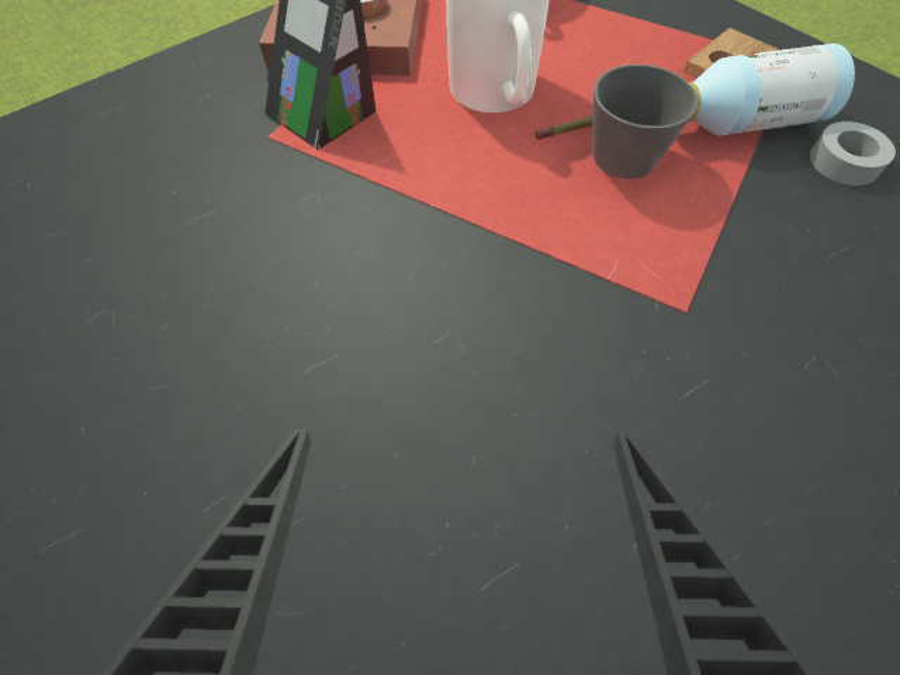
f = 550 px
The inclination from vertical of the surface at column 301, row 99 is 29 degrees.
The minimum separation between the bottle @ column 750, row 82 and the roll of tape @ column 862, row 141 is 0.007 metres.
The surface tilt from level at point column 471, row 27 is 89 degrees.
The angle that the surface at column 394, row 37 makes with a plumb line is 90 degrees.
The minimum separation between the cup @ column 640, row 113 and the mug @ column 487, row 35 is 0.050 metres.
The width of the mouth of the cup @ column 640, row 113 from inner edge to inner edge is 0.072 metres.
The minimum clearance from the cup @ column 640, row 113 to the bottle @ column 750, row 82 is 0.009 metres.
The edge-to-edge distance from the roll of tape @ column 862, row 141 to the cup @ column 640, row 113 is 0.123 metres.
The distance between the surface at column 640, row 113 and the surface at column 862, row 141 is 0.185 metres.
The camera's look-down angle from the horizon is 59 degrees.
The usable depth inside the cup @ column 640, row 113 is 0.050 metres.
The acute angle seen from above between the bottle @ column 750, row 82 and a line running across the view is 11 degrees.
